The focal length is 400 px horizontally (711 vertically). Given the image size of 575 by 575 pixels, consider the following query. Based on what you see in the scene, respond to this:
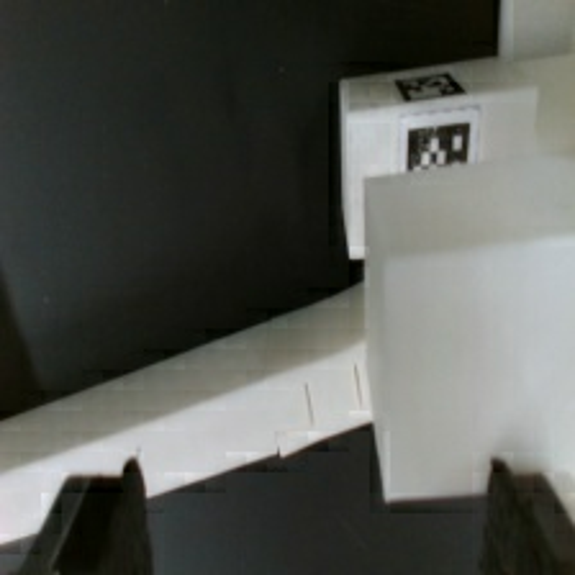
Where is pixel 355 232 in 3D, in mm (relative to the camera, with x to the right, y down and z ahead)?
(24, -11, 150)

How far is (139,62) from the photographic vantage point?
16.3 cm

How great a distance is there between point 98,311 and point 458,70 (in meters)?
0.164

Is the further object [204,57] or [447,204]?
[204,57]

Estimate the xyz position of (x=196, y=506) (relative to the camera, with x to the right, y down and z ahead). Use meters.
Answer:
(-0.050, 0.066, 0.213)

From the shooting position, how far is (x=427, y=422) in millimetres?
82

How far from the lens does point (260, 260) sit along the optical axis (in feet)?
0.591

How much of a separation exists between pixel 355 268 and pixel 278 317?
3.7 centimetres

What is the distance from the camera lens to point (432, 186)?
94mm

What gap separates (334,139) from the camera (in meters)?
0.167

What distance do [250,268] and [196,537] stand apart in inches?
3.72

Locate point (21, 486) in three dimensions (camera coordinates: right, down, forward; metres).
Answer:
(-0.117, 0.050, 0.176)

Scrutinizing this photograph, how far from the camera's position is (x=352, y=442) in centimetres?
19.9

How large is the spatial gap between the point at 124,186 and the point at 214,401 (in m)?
0.066

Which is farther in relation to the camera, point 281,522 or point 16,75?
point 281,522

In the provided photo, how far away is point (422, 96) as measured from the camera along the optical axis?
0.140 metres

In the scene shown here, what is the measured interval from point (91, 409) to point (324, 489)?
114 mm

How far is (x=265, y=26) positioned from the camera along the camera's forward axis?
158 mm

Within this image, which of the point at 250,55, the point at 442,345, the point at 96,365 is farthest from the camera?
the point at 96,365

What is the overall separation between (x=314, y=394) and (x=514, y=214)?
9.4 cm

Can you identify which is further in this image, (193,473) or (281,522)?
(281,522)

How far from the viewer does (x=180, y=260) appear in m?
0.181

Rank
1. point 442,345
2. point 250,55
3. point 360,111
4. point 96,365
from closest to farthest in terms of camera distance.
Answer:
point 442,345 → point 360,111 → point 250,55 → point 96,365
